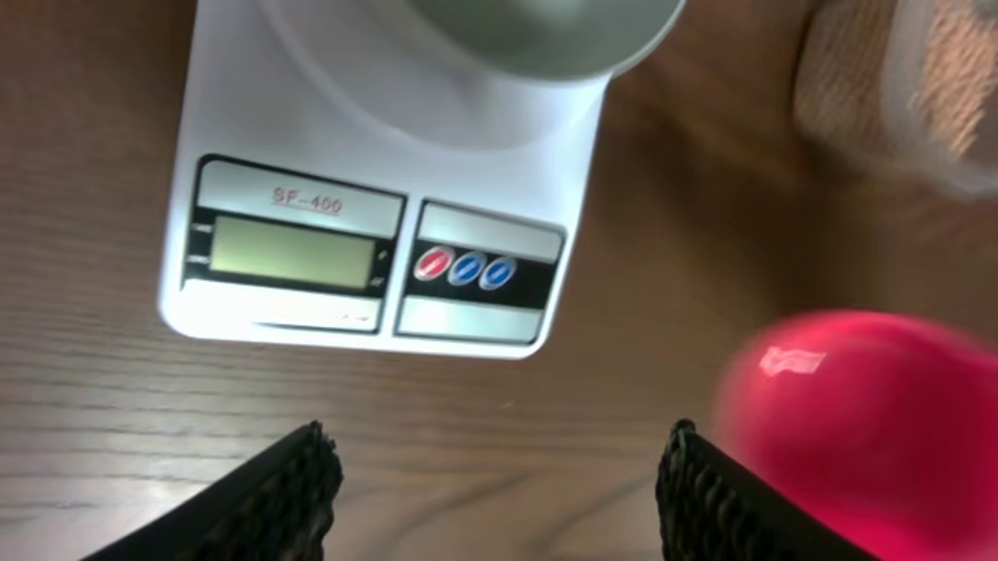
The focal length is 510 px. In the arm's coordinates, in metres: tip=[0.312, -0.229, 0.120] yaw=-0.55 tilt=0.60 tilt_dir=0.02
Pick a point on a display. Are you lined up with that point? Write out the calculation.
Display: at (258, 248)
Where the gripper would land if it went straight down: (350, 331)
Offset right in the image ≈ -0.031 m
Offset up in the image ≈ 0.033 m
Image right, in the arm's axes = (cos(yaw), sin(yaw)) = (cos(-0.55), sin(-0.55)) = (0.853, -0.523)
Image up, in the arm's axes = (-sin(yaw), cos(yaw)) = (0.523, 0.853)
Move = offset right * image right + offset up * image up = -0.031 * (0.853, -0.523) + 0.033 * (0.523, 0.853) = (-0.009, 0.044) m
Target = tip + move = (0.312, -0.229) + (-0.009, 0.044) = (0.303, -0.185) m
Length of the move = sqrt((-0.009)^2 + 0.044^2) = 0.045 m
Lined up (within 0.02 m)? 0.045 >= 0.02, so no
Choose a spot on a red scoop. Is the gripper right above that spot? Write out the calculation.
Red scoop: at (858, 407)
Where the gripper would land if it went straight down: (350, 331)
Offset right in the image ≈ 0.095 m
Offset up in the image ≈ -0.002 m
Image right, in the arm's axes = (cos(yaw), sin(yaw)) = (cos(-0.55), sin(-0.55)) = (0.853, -0.523)
Image up, in the arm's axes = (-sin(yaw), cos(yaw)) = (0.523, 0.853)
Move = offset right * image right + offset up * image up = 0.095 * (0.853, -0.523) + (-0.002) * (0.523, 0.853) = (0.080, -0.051) m
Target = tip + move = (0.312, -0.229) + (0.080, -0.051) = (0.392, -0.280) m
Length of the move = sqrt(0.080^2 + (-0.051)^2) = 0.095 m
Lined up (within 0.02 m)? 0.095 >= 0.02, so no
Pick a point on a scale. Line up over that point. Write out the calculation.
Scale: at (382, 169)
Where the gripper would land if it went straight down: (350, 331)
Offset right in the image ≈ 0.011 m
Offset up in the image ≈ 0.061 m
Image right, in the arm's axes = (cos(yaw), sin(yaw)) = (cos(-0.55), sin(-0.55)) = (0.853, -0.523)
Image up, in the arm's axes = (-sin(yaw), cos(yaw)) = (0.523, 0.853)
Move = offset right * image right + offset up * image up = 0.011 * (0.853, -0.523) + 0.061 * (0.523, 0.853) = (0.041, 0.046) m
Target = tip + move = (0.312, -0.229) + (0.041, 0.046) = (0.353, -0.183) m
Length of the move = sqrt(0.041^2 + 0.046^2) = 0.062 m
Lined up before moving (within 0.02 m)? 0.062 >= 0.02, so no
